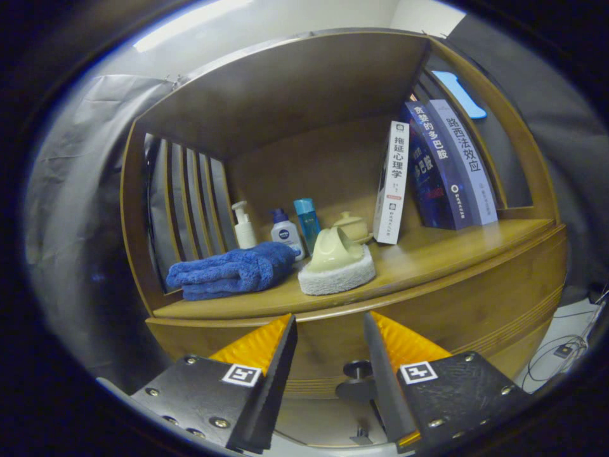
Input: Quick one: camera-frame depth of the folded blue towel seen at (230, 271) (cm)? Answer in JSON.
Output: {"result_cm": 23.6}
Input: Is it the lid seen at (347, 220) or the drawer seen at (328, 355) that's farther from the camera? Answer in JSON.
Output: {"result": "lid"}
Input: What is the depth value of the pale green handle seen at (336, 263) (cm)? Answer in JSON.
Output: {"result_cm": 17.2}
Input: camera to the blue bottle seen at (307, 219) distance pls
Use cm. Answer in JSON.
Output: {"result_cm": 42.9}
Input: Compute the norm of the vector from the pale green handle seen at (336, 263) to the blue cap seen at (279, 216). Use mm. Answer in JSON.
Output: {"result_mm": 315}
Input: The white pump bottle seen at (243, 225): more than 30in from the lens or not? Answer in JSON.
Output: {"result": false}
